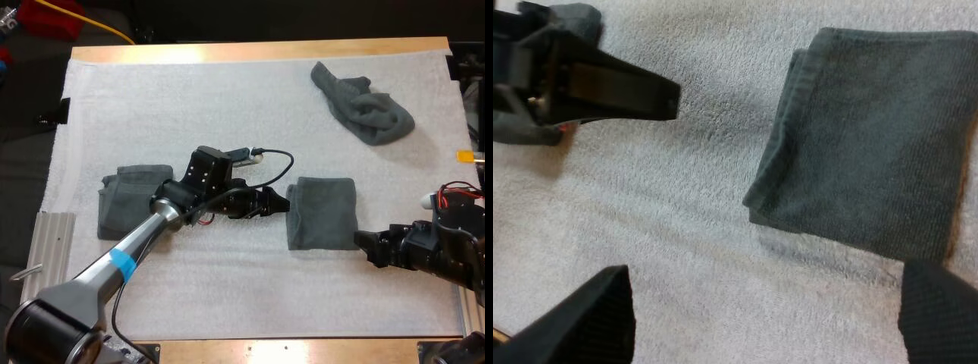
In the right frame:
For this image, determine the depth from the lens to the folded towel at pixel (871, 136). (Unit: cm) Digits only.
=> 33.1
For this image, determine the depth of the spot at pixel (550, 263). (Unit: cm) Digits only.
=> 47.7
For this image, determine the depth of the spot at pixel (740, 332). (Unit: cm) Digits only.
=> 35.7
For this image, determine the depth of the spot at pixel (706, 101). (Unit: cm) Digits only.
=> 43.2
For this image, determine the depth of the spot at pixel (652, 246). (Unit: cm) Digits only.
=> 42.0
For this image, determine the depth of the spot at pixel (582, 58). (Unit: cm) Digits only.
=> 25.6
